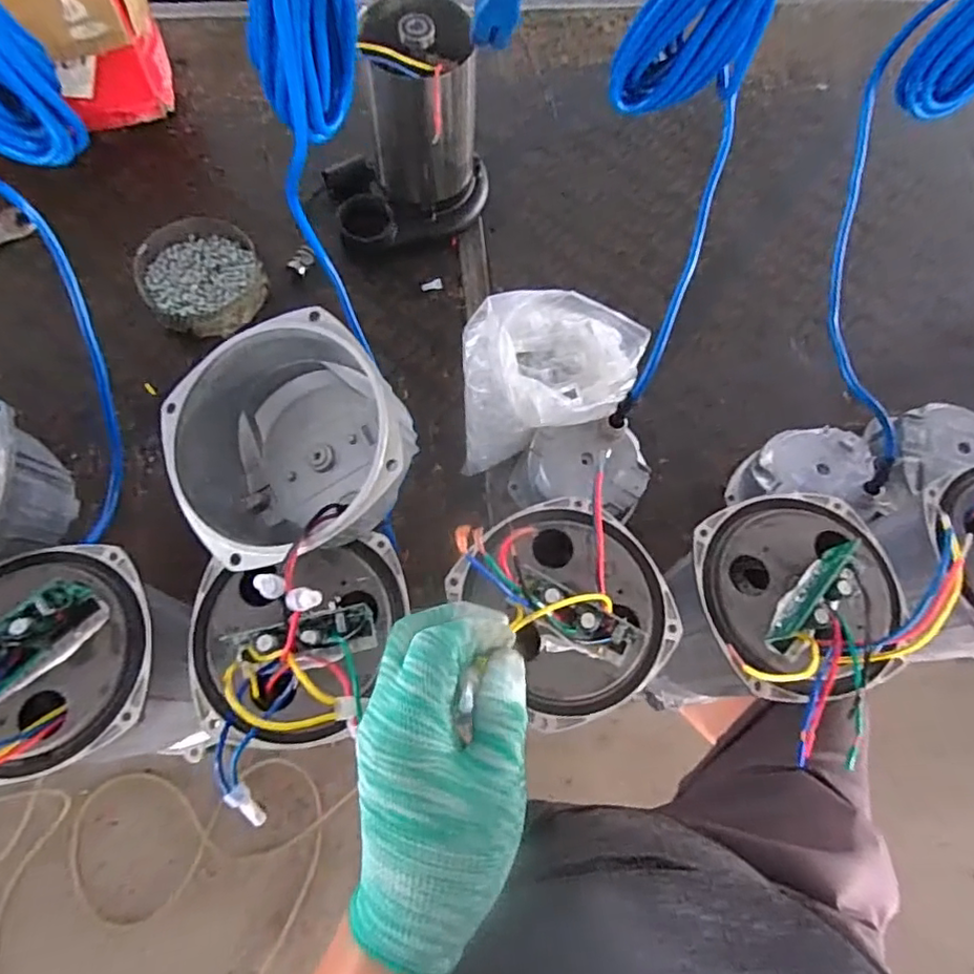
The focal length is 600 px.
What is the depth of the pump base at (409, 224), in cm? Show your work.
Opposite edges: (333, 214), (488, 179)
Physical size ≈ 20.3 cm
Size in pixels = √((488 − 333)² + (214 − 179)²) = 159 px
Depth = focal length × physical size / size in pixels = 600 × 20.3 / 159 = 76.6 cm
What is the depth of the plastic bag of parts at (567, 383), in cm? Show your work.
Opposite edges: (462, 342), (648, 342)
Physical size ≈ 18.9 cm
Size in pixels = 648 − 462 = 186 px
Depth = focal length × physical size / size in pixels = 600 × 18.9 / 186 = 61.0 cm
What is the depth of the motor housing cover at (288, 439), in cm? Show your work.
Opposite edges: (174, 497), (401, 400)
Physical size ≈ 15.3 cm
Size in pixels = √((401 − 174)² + (497 − 400)²) = 247 px
Depth = focal length × physical size / size in pixels = 600 × 15.3 / 247 = 37.2 cm
